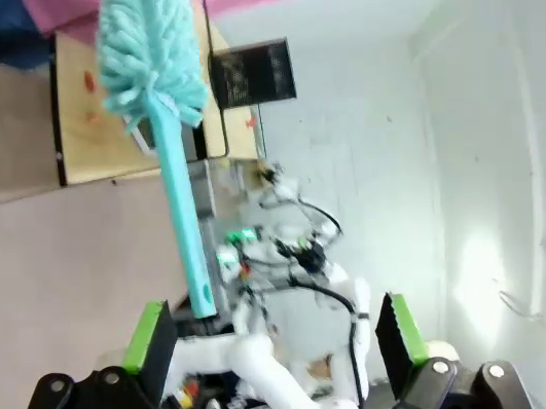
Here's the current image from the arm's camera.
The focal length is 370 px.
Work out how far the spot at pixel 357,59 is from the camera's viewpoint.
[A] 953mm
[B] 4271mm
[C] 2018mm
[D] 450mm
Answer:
[B] 4271mm
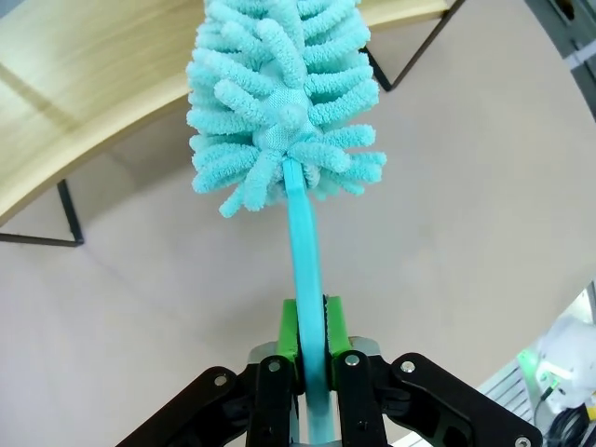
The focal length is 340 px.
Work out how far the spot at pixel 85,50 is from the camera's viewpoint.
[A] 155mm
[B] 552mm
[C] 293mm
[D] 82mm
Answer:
[A] 155mm
